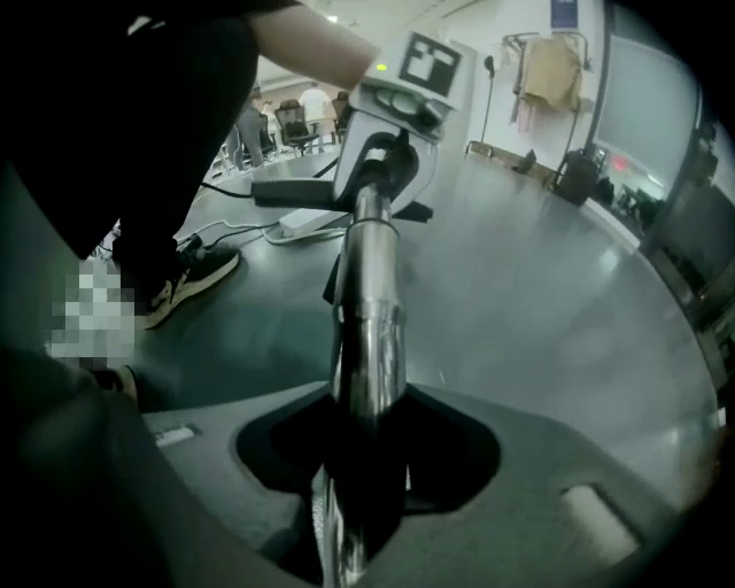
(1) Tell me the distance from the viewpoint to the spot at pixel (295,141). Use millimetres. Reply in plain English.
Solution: Relative to the camera, the spot at pixel (295,141) sits at a depth of 2324 millimetres.
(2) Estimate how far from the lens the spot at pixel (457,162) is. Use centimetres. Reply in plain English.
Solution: The distance between the lens and the spot at pixel (457,162) is 104 centimetres.
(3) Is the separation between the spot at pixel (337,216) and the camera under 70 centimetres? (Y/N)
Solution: Y
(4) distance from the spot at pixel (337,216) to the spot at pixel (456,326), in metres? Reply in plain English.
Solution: A straight line from the spot at pixel (337,216) to the spot at pixel (456,326) would be 0.39 metres long.
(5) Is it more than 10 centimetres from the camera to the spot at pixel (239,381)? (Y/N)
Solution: Y
